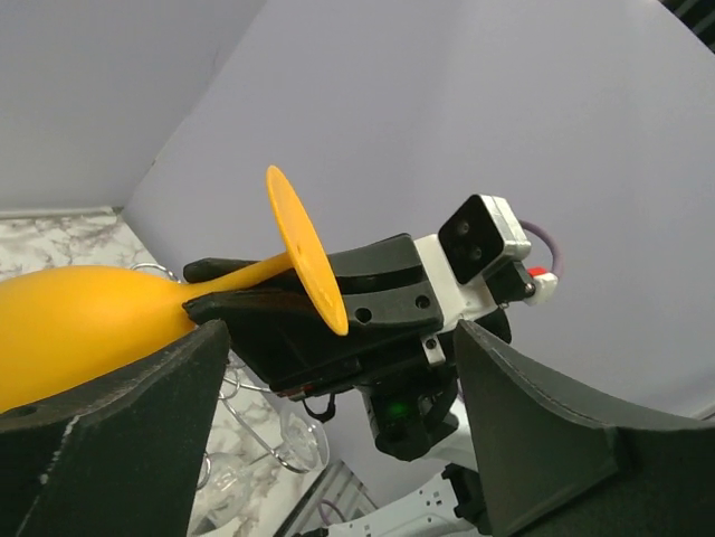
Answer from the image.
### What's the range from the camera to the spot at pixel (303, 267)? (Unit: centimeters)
It's roughly 14.8 centimeters from the lens.

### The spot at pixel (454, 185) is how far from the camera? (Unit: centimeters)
I'd estimate 74.5 centimeters.

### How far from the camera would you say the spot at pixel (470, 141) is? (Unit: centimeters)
Somewhere near 72.3 centimeters.

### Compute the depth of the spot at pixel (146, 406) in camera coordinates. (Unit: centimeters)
About 8.9 centimeters.

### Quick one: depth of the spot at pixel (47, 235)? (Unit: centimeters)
It's about 79.1 centimeters away.

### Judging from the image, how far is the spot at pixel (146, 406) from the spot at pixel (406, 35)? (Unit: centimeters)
About 77.9 centimeters, straight-line.

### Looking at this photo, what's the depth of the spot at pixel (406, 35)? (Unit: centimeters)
Estimated at 73.0 centimeters.

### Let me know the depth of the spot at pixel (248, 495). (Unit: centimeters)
About 72.7 centimeters from the camera.

